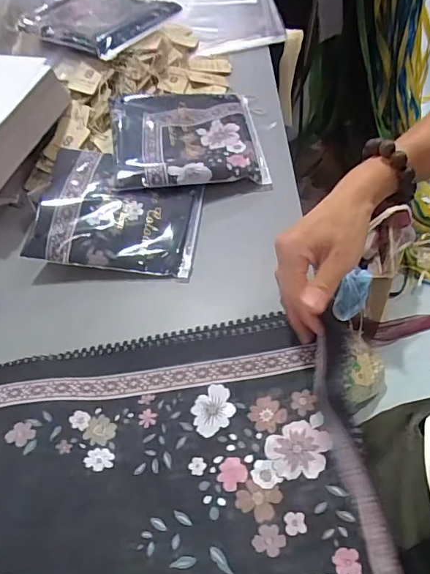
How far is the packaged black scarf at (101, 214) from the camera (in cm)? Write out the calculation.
Opposite edges: (37, 202), (198, 232)
True span ≈ 20.4 cm
Span in the image = √((198 − 37)² + (232 − 202)²) = 164 px
Focal length ≈ 450 px
Depth = focal length × true span ÷ span in the image = 450 × 20.4 ÷ 164 = 56.0 cm
